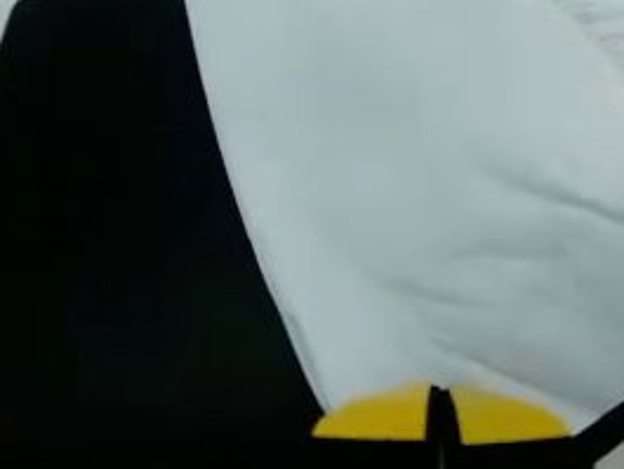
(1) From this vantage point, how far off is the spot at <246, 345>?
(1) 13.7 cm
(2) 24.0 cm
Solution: 1
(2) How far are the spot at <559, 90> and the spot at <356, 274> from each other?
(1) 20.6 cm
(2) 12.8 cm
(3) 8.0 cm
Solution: 2
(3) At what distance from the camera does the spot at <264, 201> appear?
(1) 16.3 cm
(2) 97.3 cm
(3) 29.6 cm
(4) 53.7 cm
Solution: 1
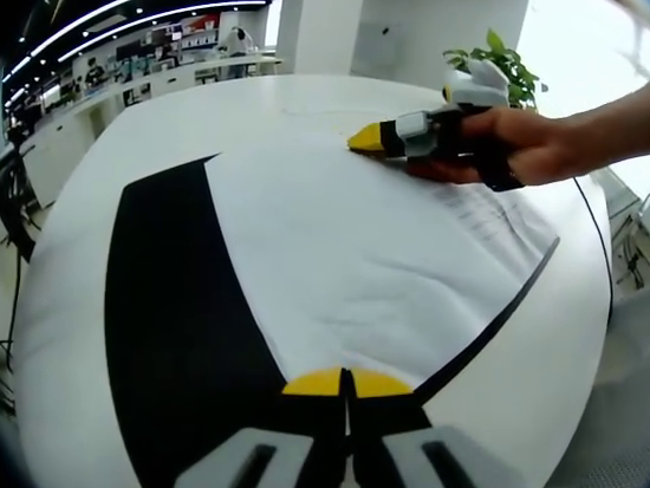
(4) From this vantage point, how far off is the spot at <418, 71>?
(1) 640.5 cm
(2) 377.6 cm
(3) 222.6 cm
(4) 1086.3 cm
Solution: 3
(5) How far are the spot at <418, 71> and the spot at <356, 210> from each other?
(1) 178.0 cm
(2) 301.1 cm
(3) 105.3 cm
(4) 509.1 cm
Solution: 2
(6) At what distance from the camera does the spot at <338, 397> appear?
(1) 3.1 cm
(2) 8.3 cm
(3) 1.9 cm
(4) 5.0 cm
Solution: 2
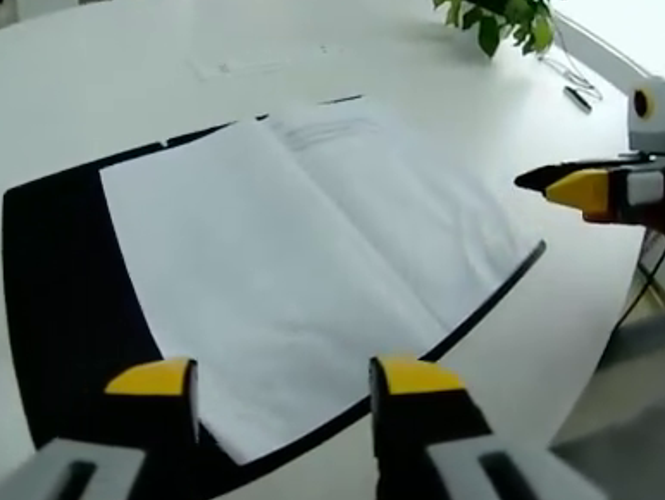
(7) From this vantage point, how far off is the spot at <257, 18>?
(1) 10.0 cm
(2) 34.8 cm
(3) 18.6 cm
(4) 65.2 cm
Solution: 4
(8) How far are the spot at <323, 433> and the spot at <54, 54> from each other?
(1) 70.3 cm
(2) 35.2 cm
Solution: 1
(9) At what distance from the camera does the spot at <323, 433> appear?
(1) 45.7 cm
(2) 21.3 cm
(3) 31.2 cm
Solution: 2
